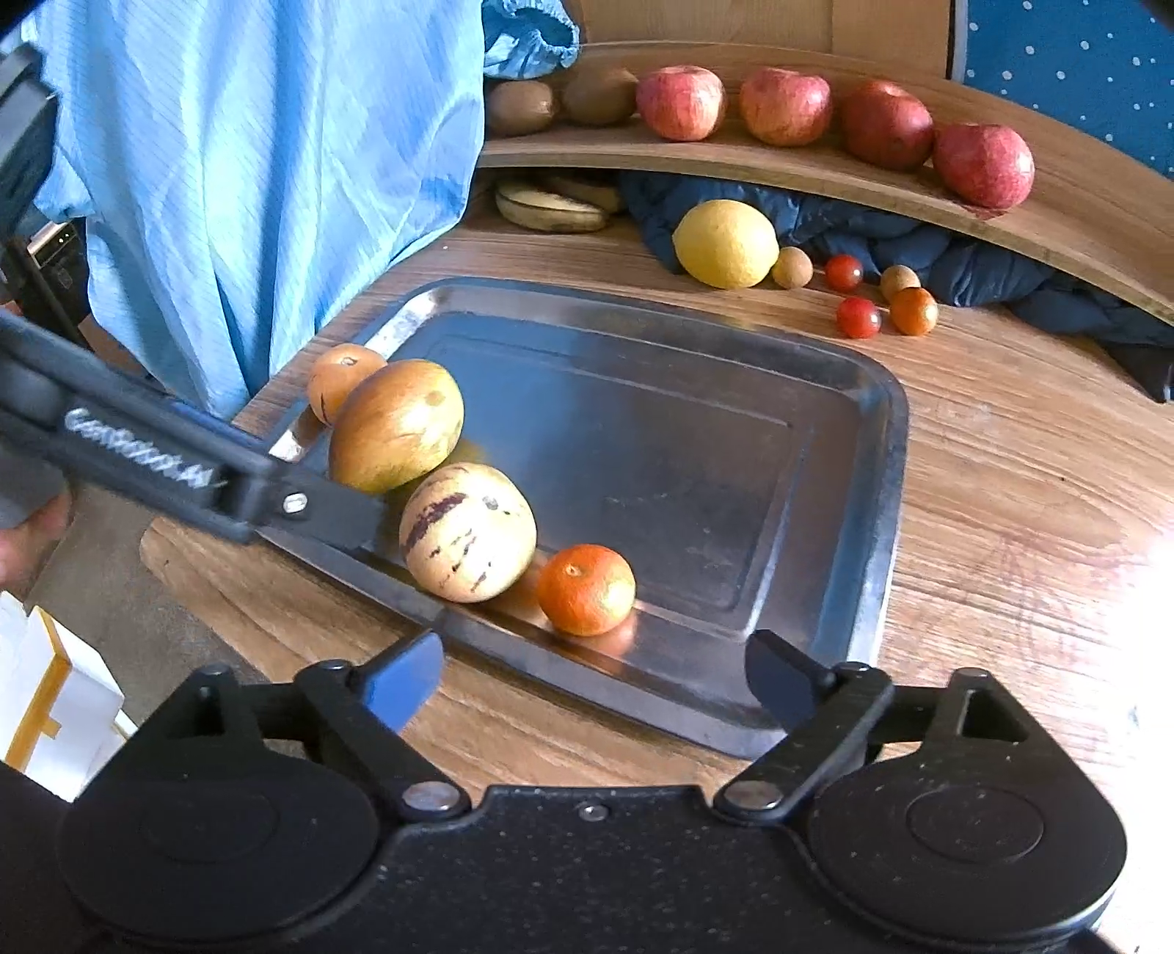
the small orange_width: 3.3 cm
the small orange distance to camera: 17.9 cm
estimated depth of the pale striped fruit: 17.7 cm
